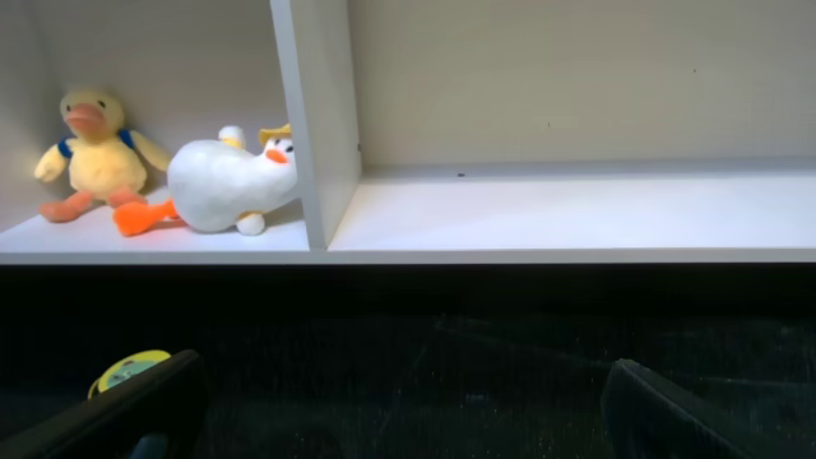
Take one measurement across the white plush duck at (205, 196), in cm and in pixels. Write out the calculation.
Real size ≈ 8.0 cm
Endpoints: (204, 141), (206, 231)
Size in the image = √((206 - 204)² + (231 - 141)²) = 90 px
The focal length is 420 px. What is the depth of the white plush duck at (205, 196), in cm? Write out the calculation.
Depth = focal length · real size / size in the image = 420 · 8.0 / 90 = 37.3 cm
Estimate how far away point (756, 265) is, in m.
0.341
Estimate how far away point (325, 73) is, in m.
0.351
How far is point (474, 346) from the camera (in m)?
0.324
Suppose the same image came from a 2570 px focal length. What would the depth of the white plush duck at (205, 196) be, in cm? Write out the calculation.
Depth = focal length · real size / size in the image = 2570 · 8.0 / 90 = 228.4 cm
